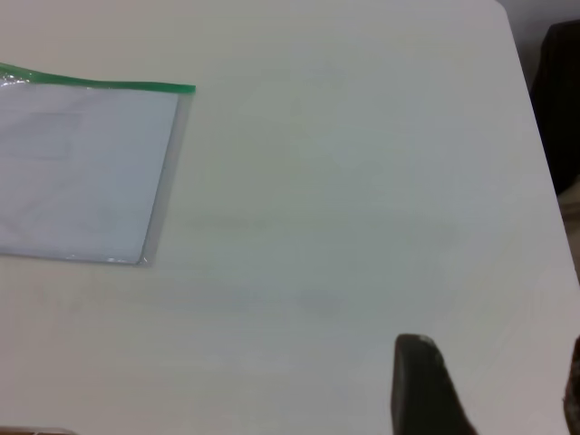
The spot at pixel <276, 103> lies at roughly 0.618 meters from the camera.
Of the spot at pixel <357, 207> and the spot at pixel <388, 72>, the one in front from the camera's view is the spot at pixel <357, 207>.
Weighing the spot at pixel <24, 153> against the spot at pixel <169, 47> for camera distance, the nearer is the spot at pixel <24, 153>.
